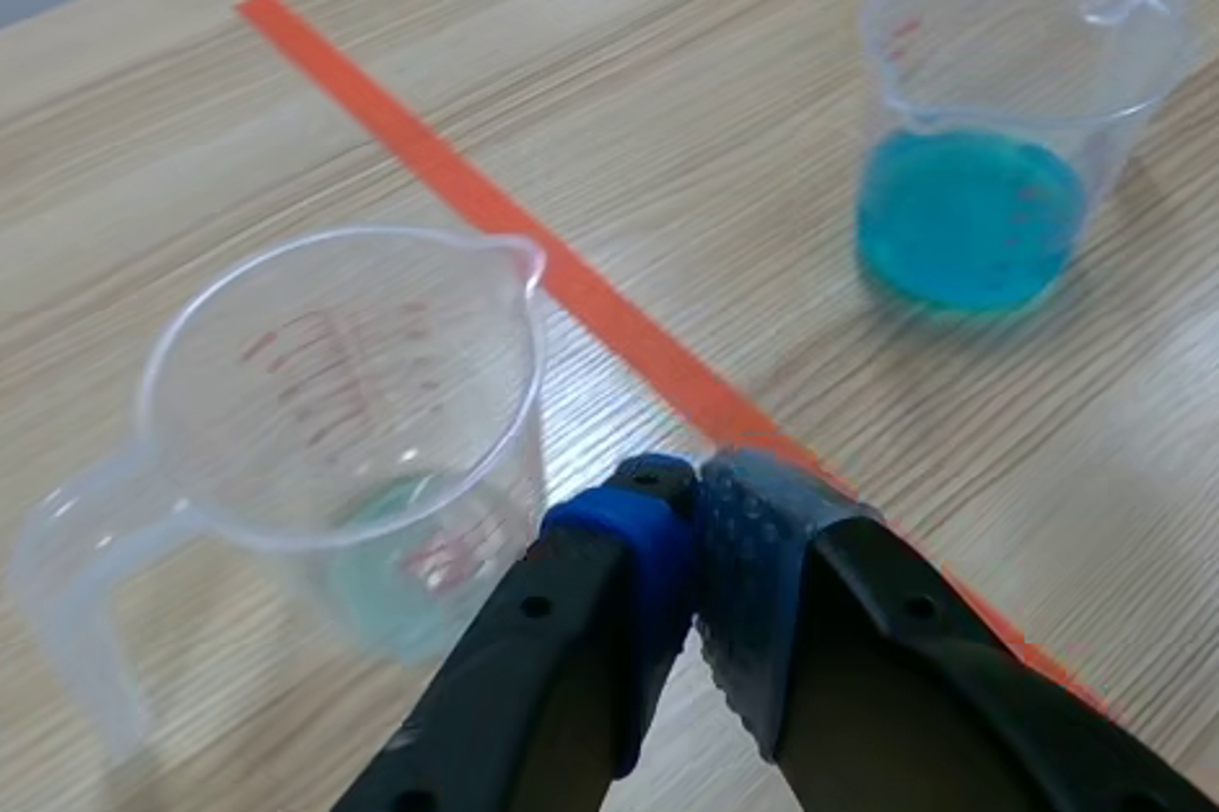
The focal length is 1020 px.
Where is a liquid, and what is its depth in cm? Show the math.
Pixel: (968, 216)
Opposite edges: (859, 219), (1082, 219)
Size in pixels = 1082 − 859 = 223 px
Real size ≈ 6.9 cm
Depth = focal length × real size / size in pixels = 1020 × 6.9 / 223 = 31.6 cm
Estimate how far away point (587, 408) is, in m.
0.33
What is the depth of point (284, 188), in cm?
40.5
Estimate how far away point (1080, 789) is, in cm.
6.3
